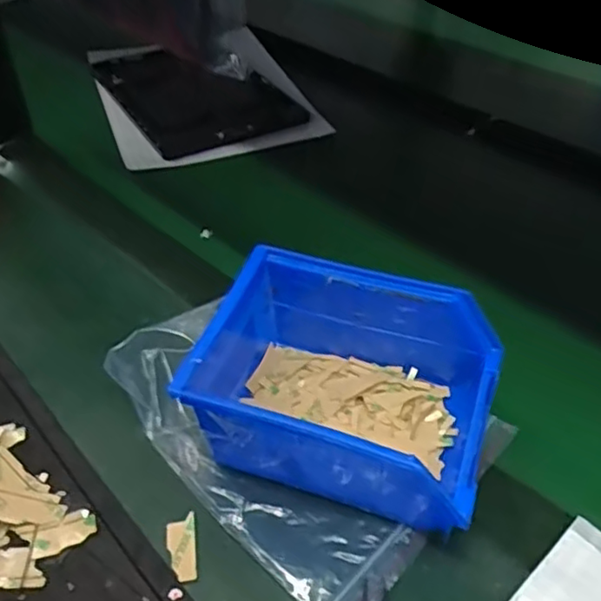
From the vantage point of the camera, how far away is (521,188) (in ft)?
1.93

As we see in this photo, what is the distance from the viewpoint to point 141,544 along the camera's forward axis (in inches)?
11.49

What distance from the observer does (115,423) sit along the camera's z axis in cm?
37.3

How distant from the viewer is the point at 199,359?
303 millimetres

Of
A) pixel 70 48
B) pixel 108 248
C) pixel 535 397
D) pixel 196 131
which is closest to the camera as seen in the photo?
pixel 535 397

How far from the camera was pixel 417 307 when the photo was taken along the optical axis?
334 millimetres

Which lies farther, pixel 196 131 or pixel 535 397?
pixel 196 131

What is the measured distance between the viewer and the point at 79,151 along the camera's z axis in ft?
2.04

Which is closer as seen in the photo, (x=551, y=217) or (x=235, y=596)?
(x=235, y=596)

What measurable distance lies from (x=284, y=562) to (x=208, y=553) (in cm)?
3.9

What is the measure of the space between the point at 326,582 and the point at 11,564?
150 millimetres

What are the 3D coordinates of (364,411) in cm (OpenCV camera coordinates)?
(3.5, 6.1, 35.1)

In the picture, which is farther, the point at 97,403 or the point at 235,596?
the point at 97,403

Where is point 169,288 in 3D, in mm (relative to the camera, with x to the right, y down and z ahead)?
(-95, -9, 464)

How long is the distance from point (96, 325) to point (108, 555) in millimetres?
167

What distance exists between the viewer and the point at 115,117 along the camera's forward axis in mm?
689

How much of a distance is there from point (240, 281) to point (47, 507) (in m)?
0.15

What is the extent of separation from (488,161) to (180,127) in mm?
315

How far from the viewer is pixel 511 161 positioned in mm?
605

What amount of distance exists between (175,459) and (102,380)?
0.252ft

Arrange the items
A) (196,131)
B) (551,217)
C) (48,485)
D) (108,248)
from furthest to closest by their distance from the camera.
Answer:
1. (196,131)
2. (551,217)
3. (108,248)
4. (48,485)

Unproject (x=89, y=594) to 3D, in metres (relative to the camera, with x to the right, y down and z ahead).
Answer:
(-0.096, 0.133, 0.290)

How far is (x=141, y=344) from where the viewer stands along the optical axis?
1.254ft
